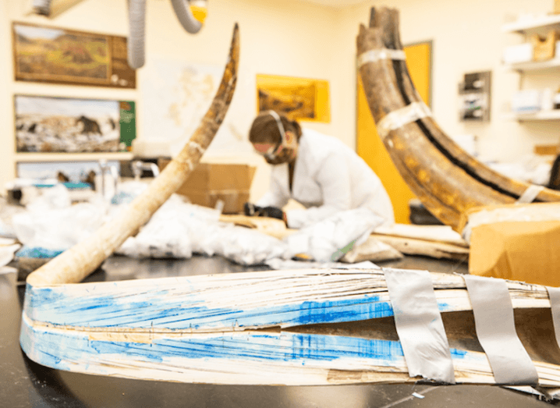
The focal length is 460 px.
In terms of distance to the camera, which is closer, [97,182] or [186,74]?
[97,182]

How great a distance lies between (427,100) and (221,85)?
16.1ft

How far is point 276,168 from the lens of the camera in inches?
98.3

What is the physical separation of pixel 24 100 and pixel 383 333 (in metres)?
4.74

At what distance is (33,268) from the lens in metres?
1.13

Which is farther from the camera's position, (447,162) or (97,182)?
(97,182)

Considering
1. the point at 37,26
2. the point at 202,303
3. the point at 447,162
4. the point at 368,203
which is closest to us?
the point at 202,303

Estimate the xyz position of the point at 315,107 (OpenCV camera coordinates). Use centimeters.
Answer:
(48, -132, 632)

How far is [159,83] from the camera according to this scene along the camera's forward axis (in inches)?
201

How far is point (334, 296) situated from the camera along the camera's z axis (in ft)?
1.69

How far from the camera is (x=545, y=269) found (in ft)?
2.50

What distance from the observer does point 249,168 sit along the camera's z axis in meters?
2.69

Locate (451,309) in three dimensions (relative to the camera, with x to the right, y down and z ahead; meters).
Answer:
(0.20, 0.12, 0.53)

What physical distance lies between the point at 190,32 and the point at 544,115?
131 inches

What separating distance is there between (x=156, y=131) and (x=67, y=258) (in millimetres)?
4397

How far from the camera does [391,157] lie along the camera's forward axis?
1.05 metres

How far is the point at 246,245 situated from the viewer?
50.1 inches

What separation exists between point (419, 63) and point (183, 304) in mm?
5633

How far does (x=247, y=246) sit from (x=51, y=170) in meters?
3.95

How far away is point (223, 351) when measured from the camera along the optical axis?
1.68 feet

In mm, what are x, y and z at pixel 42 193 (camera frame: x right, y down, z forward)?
(-1217, -52, 2381)

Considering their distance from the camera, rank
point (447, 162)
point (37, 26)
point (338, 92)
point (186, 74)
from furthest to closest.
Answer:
point (338, 92), point (186, 74), point (37, 26), point (447, 162)

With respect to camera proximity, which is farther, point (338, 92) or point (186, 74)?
point (338, 92)
